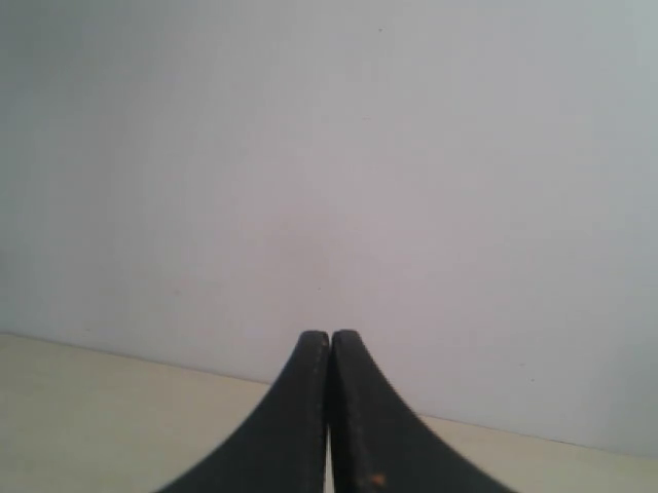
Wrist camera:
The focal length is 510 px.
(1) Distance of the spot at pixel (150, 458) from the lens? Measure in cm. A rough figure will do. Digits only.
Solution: 58
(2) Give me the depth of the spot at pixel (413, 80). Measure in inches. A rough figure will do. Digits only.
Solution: 24
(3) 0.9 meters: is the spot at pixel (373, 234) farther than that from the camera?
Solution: no
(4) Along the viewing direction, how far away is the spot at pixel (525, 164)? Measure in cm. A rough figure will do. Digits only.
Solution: 61
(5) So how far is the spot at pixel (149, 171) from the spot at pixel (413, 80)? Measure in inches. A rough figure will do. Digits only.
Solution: 16
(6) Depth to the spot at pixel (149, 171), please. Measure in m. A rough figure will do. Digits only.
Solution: 0.75
